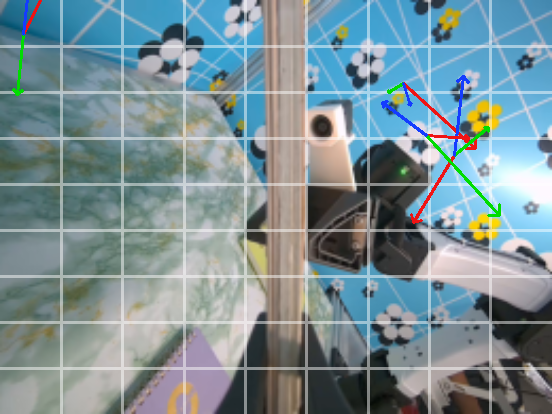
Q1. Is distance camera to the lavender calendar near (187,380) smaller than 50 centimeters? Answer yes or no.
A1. Yes.

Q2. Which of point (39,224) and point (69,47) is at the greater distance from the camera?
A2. Point (69,47), I'd say.

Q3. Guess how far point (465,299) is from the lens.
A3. The depth is 70.2 centimeters.

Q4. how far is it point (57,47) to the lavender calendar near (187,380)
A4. Best guess: 45.4 centimeters.

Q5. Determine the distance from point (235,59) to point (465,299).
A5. roughly 95.9 centimeters

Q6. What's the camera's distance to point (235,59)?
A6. Somewhere near 66.2 centimeters.

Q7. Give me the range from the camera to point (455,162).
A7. Looks like 61.8 centimeters.

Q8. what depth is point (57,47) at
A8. Its depth is about 32.7 centimeters.

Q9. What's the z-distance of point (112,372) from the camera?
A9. That's 22.6 centimeters.

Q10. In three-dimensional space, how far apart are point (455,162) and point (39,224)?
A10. Somewhere around 82.3 centimeters.

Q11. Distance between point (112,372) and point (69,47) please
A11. Estimated: 43.2 centimeters.

